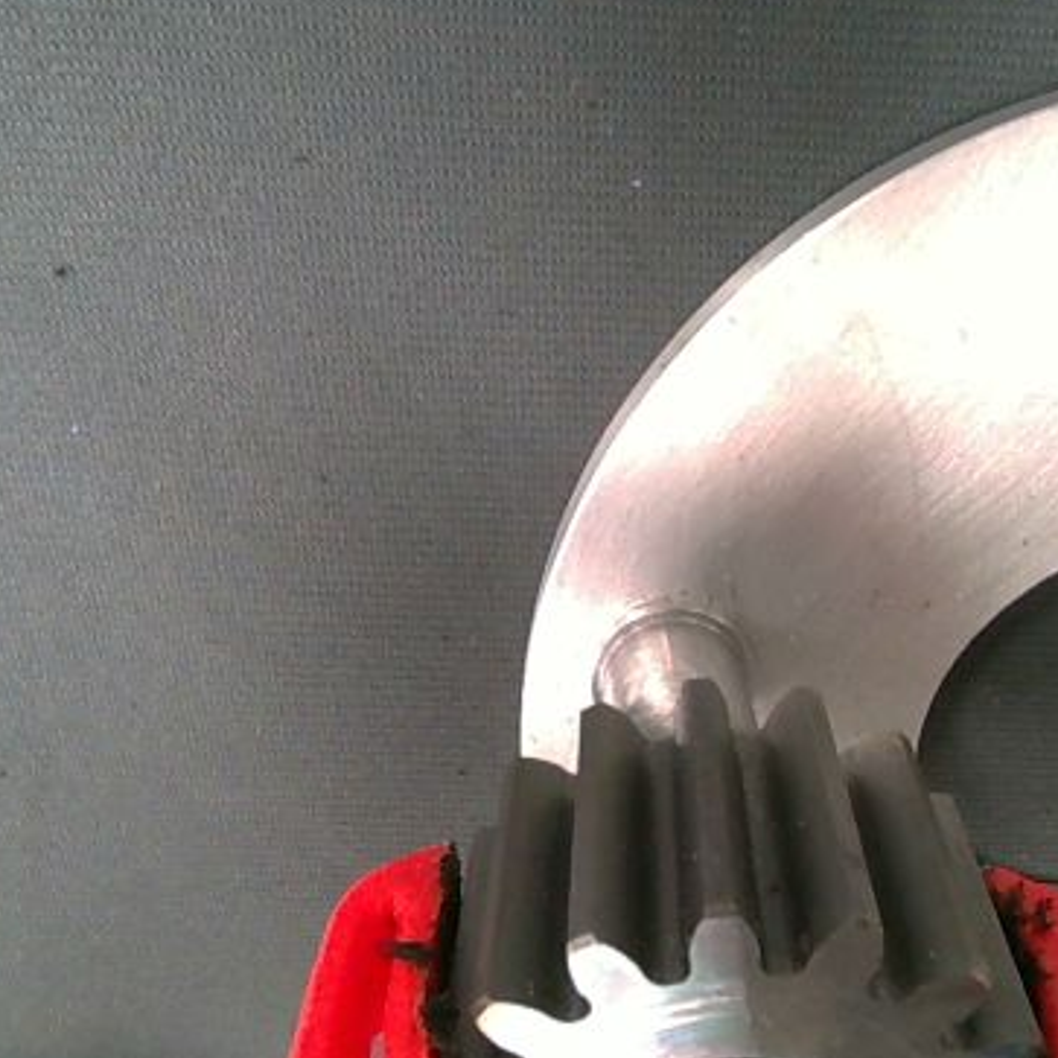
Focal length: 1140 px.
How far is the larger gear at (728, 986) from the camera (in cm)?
7.8
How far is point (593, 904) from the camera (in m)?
0.07
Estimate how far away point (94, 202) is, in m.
0.10
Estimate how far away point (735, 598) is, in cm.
11.8
